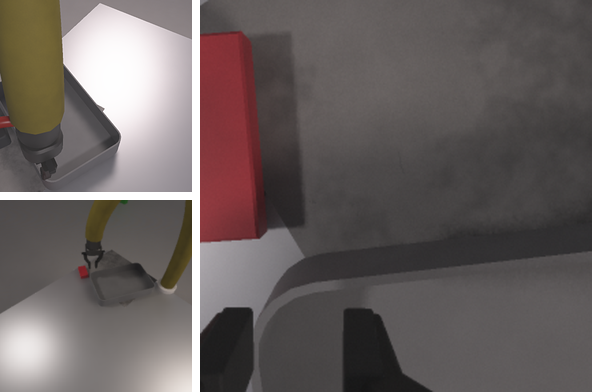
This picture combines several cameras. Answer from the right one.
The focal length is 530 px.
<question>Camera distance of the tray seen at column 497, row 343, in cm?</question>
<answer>21.3 cm</answer>
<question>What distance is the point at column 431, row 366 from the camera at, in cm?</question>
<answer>21.1 cm</answer>
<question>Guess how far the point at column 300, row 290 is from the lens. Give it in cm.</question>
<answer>16.1 cm</answer>
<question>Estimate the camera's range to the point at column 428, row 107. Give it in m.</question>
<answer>0.206 m</answer>
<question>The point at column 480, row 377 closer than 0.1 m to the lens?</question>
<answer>No</answer>
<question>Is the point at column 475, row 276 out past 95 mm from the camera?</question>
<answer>Yes</answer>
